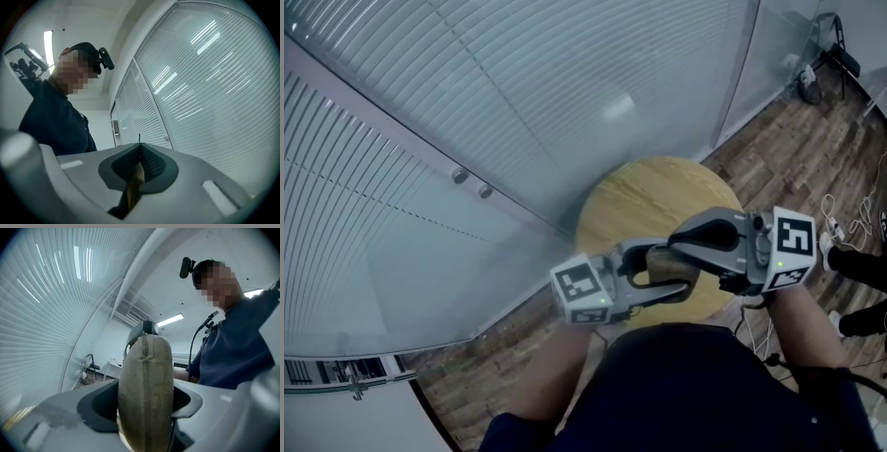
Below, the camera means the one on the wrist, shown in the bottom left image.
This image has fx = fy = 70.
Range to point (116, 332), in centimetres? ~327.3 cm.
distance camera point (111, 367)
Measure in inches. ~118.8 in.
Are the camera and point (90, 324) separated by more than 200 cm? No.
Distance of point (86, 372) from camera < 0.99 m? No.
